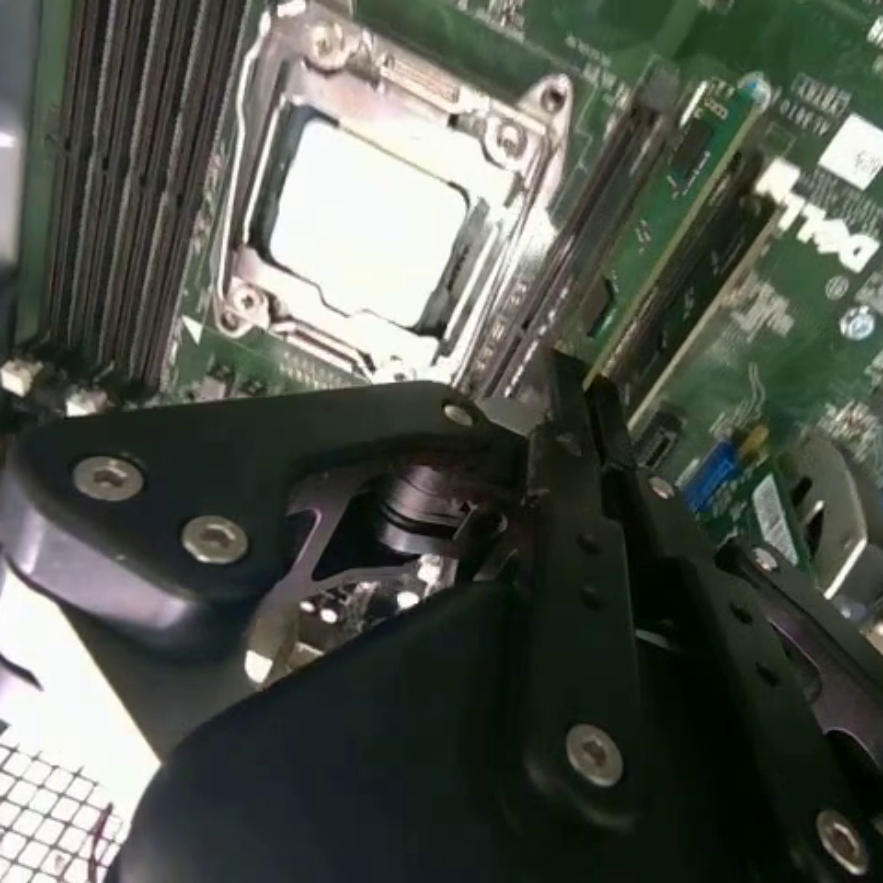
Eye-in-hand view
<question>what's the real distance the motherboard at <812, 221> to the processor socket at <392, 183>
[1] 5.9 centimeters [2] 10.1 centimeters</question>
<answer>2</answer>
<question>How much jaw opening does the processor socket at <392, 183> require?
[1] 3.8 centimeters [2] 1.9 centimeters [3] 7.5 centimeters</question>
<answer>3</answer>
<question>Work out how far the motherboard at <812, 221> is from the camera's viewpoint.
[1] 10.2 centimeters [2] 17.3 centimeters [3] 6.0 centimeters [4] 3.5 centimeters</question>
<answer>2</answer>
